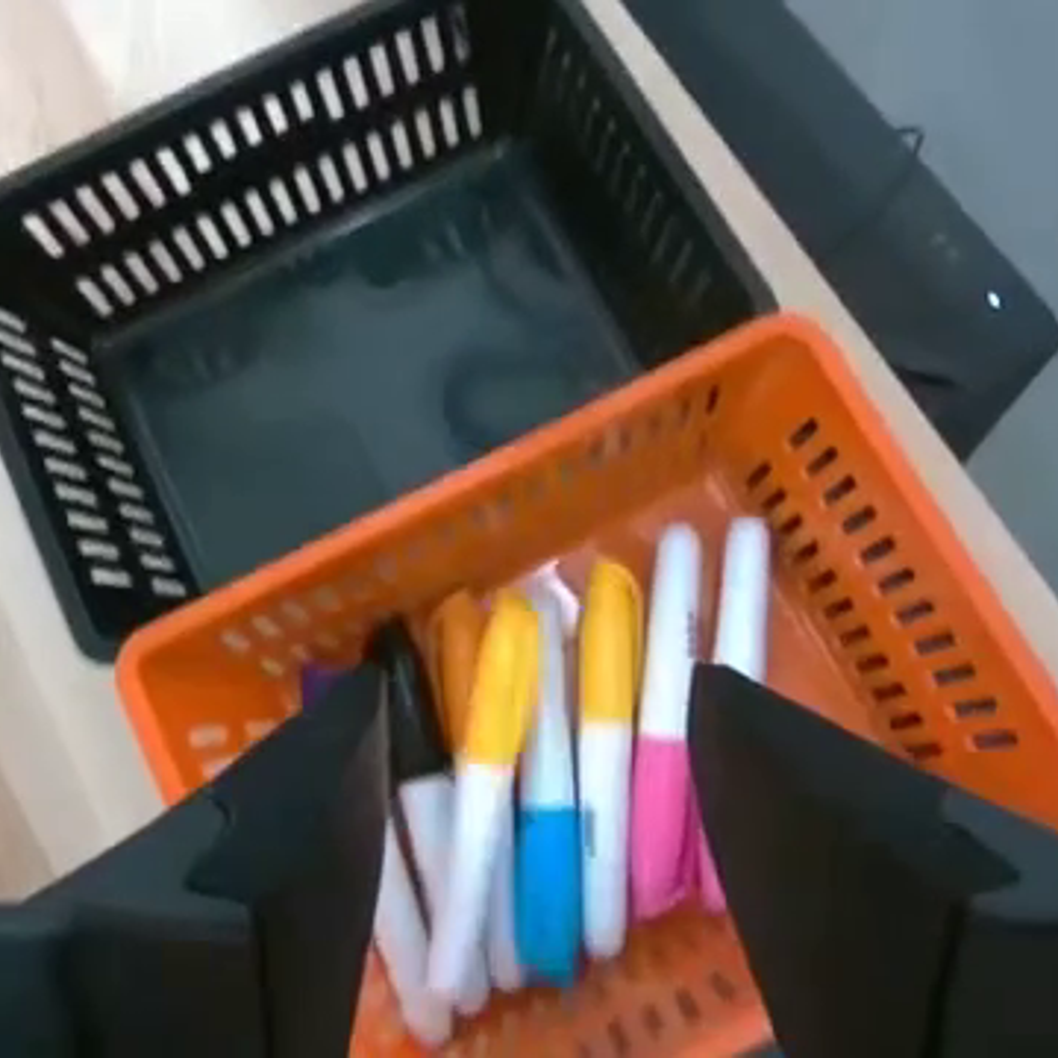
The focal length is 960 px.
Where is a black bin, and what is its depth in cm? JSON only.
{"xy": [389, 245], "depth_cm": 25.9}
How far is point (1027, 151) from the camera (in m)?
1.143
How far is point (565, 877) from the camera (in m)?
0.206
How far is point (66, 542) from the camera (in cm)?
19.4
